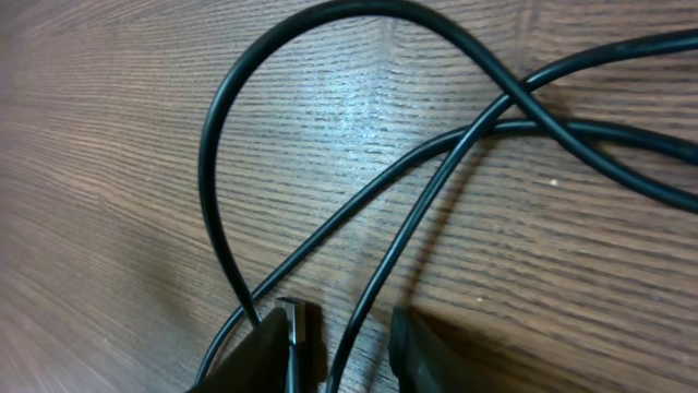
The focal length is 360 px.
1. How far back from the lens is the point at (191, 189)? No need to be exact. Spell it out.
fifteen centimetres
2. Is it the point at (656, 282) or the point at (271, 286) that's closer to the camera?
the point at (656, 282)
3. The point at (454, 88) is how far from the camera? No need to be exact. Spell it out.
nine centimetres
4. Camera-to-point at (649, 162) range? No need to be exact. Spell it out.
seven centimetres
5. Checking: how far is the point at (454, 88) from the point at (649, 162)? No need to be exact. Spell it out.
four centimetres
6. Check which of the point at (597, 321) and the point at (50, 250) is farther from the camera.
the point at (50, 250)
